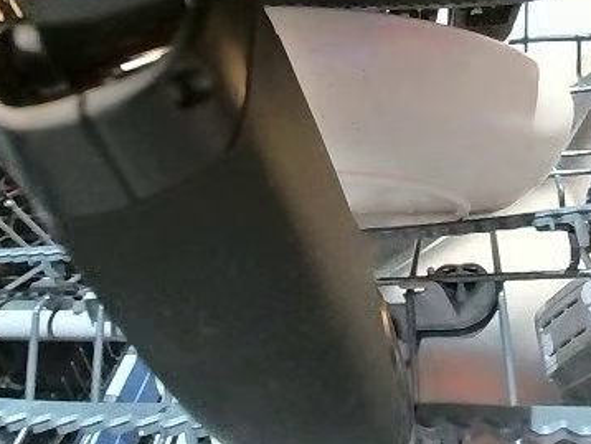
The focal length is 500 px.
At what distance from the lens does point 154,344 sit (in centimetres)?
7.3

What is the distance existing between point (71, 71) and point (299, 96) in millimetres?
28

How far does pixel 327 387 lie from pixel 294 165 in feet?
0.127

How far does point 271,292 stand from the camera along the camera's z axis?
0.218 feet

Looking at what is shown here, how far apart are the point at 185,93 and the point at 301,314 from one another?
0.112 ft

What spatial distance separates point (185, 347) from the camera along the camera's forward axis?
0.073m

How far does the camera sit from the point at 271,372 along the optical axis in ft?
0.250

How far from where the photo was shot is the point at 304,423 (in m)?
0.087

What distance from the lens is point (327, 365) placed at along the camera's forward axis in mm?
78

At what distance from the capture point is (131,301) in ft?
0.223

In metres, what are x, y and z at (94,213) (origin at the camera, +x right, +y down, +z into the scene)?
(-0.022, -0.001, 0.059)

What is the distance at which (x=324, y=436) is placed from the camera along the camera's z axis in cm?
9.1

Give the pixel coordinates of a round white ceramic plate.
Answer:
(413, 131)

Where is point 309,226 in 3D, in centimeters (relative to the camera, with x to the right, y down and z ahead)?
(0.2, 0.1, 6.6)

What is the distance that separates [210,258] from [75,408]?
11.7cm
